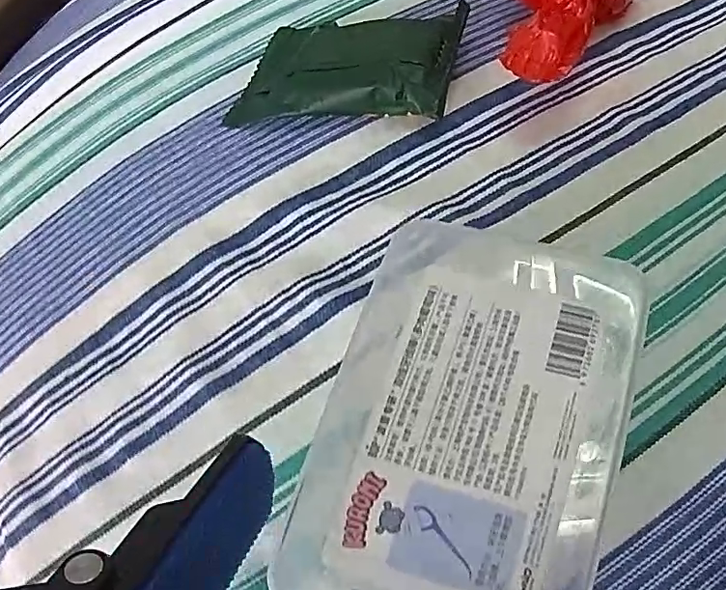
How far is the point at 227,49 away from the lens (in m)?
0.239

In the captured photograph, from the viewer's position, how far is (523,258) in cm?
12.3

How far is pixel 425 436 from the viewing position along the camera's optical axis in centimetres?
11.0

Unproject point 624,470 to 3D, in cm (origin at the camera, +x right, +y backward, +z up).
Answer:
(6.0, -12.5, -4.2)

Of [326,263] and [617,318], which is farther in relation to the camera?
[326,263]

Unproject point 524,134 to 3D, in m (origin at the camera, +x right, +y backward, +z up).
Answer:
(0.050, -0.180, 0.052)

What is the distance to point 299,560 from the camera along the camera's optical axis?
0.345ft

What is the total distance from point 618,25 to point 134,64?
0.216 m

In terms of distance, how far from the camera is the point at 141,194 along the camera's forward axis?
0.679ft

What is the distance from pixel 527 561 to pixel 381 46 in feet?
0.547

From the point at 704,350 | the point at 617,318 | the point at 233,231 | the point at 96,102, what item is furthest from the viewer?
the point at 96,102

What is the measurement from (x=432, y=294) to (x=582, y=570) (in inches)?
2.47

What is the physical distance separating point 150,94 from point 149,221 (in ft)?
0.241

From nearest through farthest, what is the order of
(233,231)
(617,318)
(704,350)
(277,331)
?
(617,318) → (704,350) → (277,331) → (233,231)

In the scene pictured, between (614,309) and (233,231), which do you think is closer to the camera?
(614,309)

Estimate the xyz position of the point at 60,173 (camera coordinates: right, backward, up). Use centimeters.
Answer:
(-13.3, -22.7, 4.9)

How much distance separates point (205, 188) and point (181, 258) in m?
0.028

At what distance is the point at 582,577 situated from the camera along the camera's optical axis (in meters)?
0.092

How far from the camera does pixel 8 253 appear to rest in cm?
21.3

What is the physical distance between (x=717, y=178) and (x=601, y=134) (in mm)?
40

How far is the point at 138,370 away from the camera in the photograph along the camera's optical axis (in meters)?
0.171

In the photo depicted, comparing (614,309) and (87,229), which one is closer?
(614,309)

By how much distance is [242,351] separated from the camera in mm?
166
